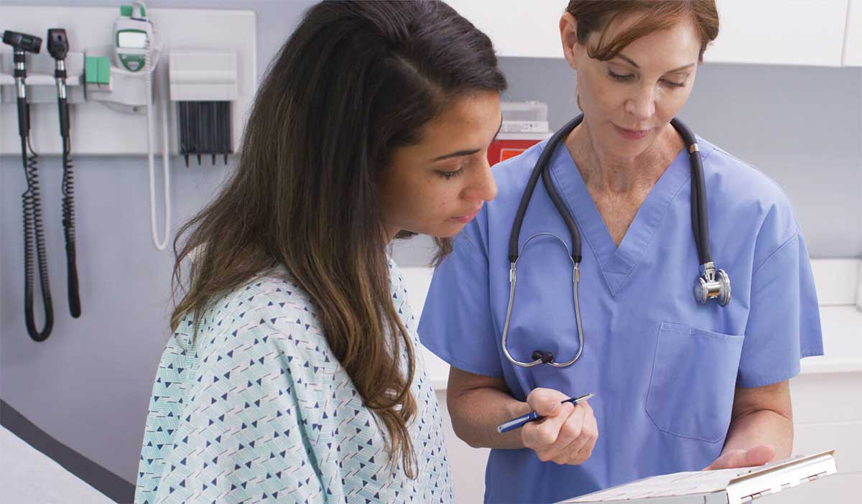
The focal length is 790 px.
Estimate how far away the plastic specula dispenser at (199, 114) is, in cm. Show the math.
Edge pixels: (195, 49), (200, 163)
True size ≈ 26.9 cm
Size in the image = √((200 - 195)² + (163 - 49)²) = 114 px
Distance = focal length × true size / size in the image = 790 × 26.9 / 114 = 186.4 cm
